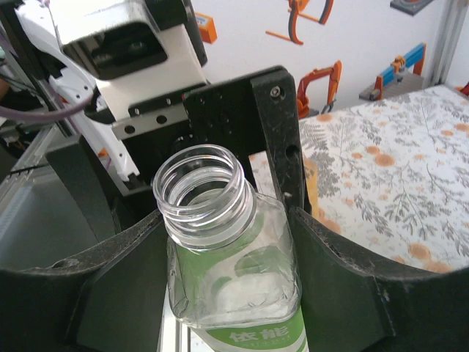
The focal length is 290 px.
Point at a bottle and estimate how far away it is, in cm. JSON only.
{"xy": [235, 291], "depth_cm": 11.5}
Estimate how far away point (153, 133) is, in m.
0.182
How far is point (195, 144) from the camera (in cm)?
17.3
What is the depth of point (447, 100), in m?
0.713
